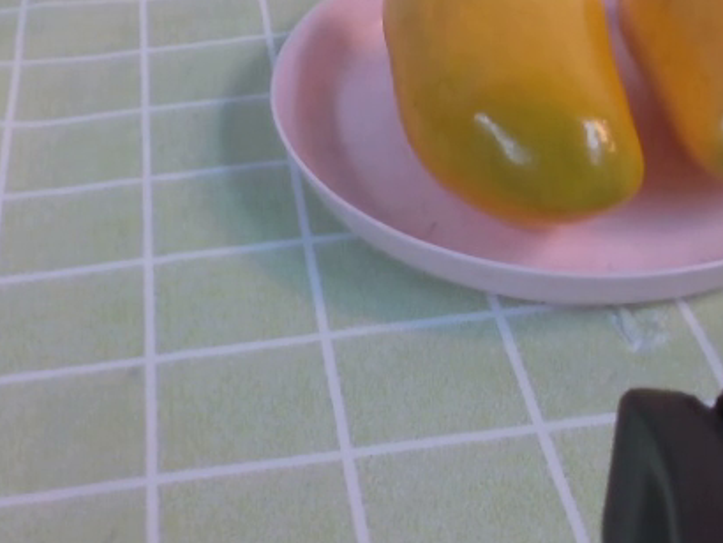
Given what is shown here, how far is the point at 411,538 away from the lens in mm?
249

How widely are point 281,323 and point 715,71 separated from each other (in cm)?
13.9

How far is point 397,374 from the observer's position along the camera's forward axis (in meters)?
0.285

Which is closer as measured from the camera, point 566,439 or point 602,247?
point 566,439

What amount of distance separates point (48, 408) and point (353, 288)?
0.091m

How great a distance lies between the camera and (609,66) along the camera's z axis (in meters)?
0.299

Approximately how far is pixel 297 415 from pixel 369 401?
19 millimetres

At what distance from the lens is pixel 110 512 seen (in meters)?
0.257

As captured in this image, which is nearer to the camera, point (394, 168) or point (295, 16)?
point (394, 168)

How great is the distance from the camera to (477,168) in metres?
0.289

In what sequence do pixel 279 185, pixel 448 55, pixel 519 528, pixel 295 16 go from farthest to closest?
pixel 295 16, pixel 279 185, pixel 448 55, pixel 519 528

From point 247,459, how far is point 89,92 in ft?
0.595

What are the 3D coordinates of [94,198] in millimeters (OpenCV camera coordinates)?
(-87, -24, 343)

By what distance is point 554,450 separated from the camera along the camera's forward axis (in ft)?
0.873

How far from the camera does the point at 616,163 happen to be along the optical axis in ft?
0.923

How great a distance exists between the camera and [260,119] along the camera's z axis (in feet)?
1.218

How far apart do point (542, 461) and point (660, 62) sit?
0.131 meters

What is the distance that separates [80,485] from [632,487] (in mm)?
191

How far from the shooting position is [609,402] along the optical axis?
276 millimetres

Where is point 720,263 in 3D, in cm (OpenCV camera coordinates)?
(9.3, -0.2, 28.5)

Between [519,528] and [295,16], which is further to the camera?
[295,16]

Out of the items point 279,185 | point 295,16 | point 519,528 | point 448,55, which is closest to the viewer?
point 519,528

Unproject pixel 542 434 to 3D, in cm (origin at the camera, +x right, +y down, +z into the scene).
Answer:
(4.5, 4.0, 27.0)
